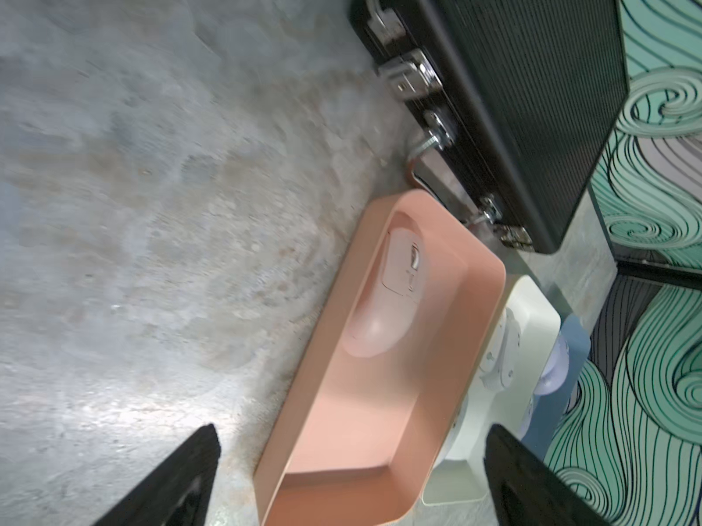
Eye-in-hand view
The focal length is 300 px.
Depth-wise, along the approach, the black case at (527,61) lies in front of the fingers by 7.7 in.
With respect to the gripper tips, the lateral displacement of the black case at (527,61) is 5.1 in right.
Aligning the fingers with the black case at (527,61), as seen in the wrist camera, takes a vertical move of 4.6 in up.
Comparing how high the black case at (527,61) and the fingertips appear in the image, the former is higher.
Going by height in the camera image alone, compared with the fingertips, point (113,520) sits lower.
